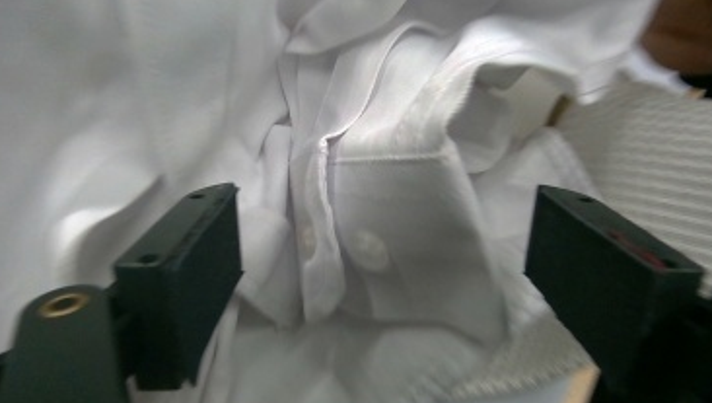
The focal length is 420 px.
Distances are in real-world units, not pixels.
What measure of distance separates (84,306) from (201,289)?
19mm

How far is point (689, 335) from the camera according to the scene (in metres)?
0.07

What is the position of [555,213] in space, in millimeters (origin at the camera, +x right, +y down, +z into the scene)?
(42, 2, 91)

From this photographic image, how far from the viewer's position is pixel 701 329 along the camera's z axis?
6.3cm

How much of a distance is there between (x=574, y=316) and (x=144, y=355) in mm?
78

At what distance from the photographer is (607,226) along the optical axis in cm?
8.0

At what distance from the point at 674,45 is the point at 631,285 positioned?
136mm

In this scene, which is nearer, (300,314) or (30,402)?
(30,402)

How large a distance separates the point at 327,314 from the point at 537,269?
9.0cm

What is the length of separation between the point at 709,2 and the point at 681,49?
0.02 m

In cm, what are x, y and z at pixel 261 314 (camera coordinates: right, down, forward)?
(-3.5, 4.2, 15.8)

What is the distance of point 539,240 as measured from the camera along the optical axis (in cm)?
9.6

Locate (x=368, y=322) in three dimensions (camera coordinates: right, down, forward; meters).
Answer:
(0.005, 0.046, 0.164)

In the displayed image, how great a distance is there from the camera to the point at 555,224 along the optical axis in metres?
0.09

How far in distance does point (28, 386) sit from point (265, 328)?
113 mm

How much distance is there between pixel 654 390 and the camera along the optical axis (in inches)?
2.77

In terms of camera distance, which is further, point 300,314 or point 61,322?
point 300,314

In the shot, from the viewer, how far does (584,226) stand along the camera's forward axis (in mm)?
82

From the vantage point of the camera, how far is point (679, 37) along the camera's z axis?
156mm

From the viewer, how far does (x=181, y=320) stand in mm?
68
